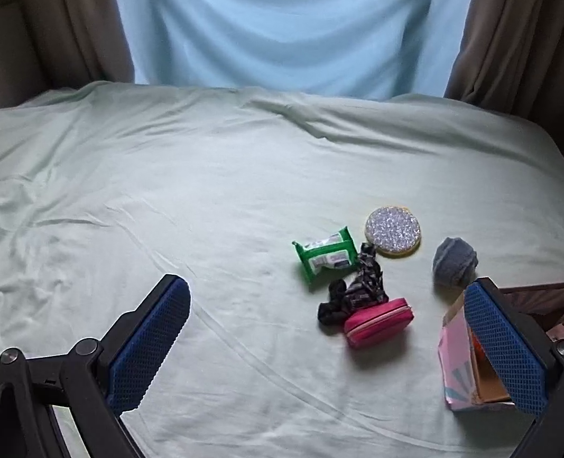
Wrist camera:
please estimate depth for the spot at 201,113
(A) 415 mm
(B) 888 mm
B

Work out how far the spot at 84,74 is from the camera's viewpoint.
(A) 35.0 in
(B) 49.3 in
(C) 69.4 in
A

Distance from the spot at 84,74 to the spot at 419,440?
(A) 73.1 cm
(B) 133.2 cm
B

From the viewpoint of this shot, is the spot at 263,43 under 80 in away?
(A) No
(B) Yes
B

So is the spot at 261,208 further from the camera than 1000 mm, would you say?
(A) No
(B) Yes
A

